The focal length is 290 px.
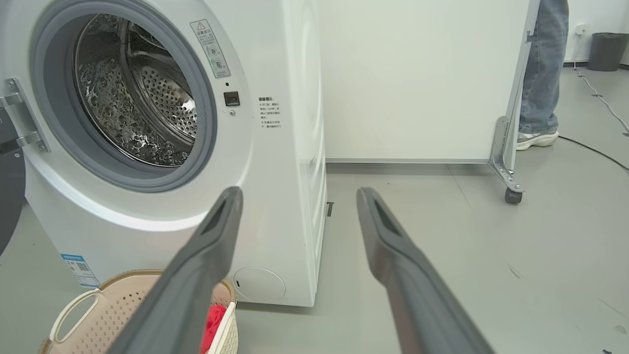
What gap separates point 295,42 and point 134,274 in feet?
1.698

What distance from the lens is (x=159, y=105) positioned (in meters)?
0.816

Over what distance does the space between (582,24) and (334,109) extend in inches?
110.39

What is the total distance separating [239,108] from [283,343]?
1.478 ft

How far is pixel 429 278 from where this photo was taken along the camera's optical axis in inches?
3.06

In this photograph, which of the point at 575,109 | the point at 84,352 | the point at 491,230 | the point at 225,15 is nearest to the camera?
the point at 225,15

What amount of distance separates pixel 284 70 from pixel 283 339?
0.496 m

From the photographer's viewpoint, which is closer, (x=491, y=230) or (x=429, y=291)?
(x=429, y=291)

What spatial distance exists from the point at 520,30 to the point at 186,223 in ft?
3.253

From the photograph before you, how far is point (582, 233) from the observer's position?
2.684 feet

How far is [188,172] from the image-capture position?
481mm

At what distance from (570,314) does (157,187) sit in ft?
2.766

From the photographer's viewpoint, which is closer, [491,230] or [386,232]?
[386,232]

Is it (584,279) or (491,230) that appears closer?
(584,279)

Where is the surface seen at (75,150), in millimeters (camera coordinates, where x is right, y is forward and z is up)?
(-430, 487, 49)

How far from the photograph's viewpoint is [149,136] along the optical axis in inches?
29.91

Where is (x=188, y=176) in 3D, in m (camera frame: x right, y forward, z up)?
(-0.216, 0.484, 0.002)

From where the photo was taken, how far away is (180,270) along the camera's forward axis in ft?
0.229

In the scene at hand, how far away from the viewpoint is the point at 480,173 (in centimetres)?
113.6

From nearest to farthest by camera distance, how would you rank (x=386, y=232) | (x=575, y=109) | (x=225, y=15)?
(x=386, y=232) < (x=225, y=15) < (x=575, y=109)

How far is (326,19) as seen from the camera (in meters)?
0.881

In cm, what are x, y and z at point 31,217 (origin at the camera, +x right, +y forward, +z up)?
(-105.8, 97.3, -15.0)

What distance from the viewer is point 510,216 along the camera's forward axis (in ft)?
2.953
